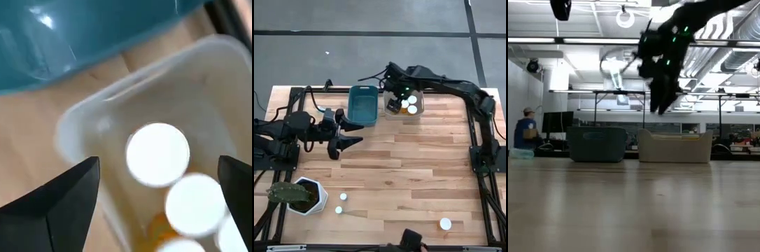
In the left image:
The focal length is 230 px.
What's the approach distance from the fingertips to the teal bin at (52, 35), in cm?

13.5

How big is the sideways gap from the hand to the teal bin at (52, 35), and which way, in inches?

3.7 left

